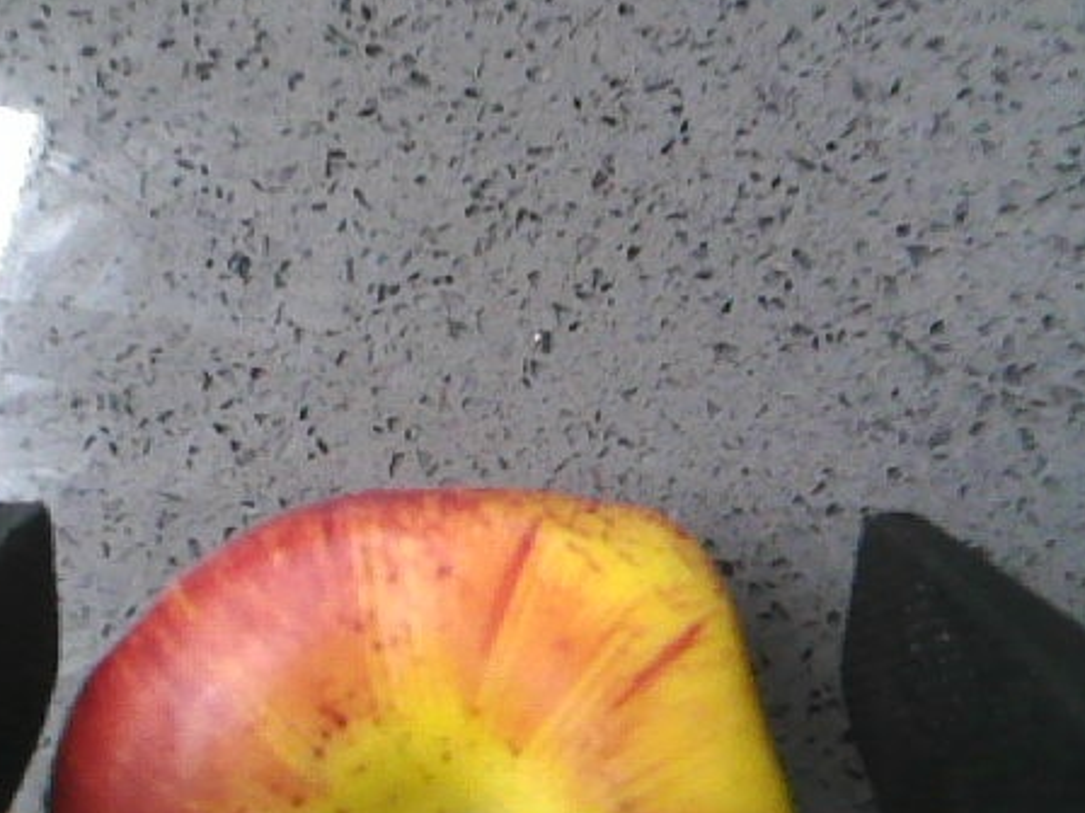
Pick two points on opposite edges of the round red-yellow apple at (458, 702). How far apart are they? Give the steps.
Physical size ≈ 5.5 cm
Opposite edges: (78, 702), (756, 702)
Size in the image = 756 − 78 = 678 px
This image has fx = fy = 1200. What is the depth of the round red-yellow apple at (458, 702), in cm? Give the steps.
Depth = focal length × physical size / size in the image = 1200 × 5.5 / 678 = 9.7 cm
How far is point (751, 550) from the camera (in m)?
0.159
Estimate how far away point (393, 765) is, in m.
0.095
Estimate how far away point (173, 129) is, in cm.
17.4
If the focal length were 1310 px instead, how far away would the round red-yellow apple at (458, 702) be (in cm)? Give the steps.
Depth = focal length × physical size / size in the image = 1310 × 5.5 / 678 = 10.6 cm
